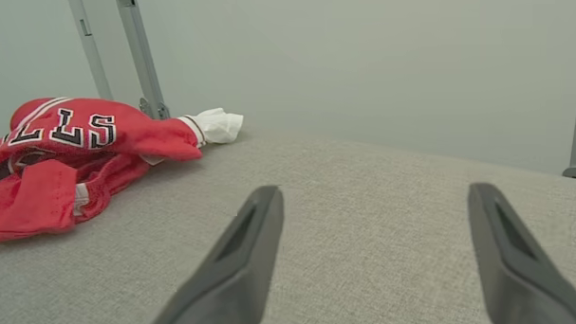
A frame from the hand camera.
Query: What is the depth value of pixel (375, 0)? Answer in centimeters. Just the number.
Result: 77
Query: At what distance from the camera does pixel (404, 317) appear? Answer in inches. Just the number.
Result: 11
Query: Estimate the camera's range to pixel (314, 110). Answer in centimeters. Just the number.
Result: 96
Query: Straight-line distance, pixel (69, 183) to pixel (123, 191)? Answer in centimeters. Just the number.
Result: 6
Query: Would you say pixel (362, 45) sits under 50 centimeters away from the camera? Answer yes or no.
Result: no
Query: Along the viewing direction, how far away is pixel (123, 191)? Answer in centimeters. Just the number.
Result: 50
